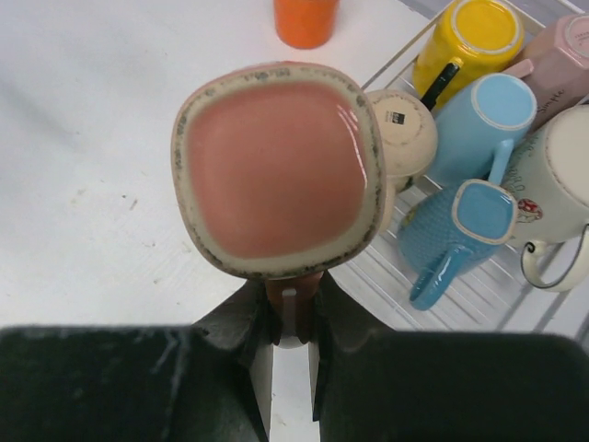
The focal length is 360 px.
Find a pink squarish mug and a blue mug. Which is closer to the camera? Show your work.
Pink squarish mug: at (553, 63), depth ≈ 32.1 cm
Blue mug: at (458, 226), depth ≈ 27.3 cm
Comparison: 27.3 < 32.1
Answer: blue mug
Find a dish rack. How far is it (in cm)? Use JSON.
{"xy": [491, 298], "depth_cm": 40.4}
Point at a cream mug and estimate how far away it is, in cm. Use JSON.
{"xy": [547, 177], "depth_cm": 28.7}
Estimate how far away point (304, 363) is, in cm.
38.2
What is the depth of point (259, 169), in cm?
7.4
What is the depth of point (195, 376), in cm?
3.9
